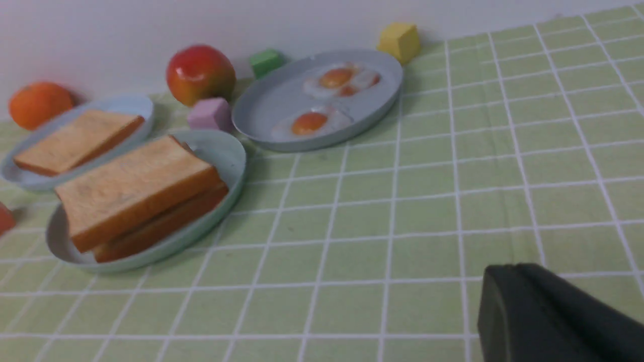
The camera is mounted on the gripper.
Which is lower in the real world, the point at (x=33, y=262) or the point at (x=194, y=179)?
The point at (x=33, y=262) is lower.

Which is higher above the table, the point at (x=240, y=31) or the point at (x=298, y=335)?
It's the point at (x=240, y=31).

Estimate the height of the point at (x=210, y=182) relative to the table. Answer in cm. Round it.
Its height is 3 cm.

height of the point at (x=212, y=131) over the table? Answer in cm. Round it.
Its height is 2 cm.

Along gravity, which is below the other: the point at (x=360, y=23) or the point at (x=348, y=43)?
It's the point at (x=348, y=43).

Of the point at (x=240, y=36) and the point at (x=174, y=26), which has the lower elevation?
The point at (x=240, y=36) is lower.

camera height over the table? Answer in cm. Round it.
The camera is at 24 cm.

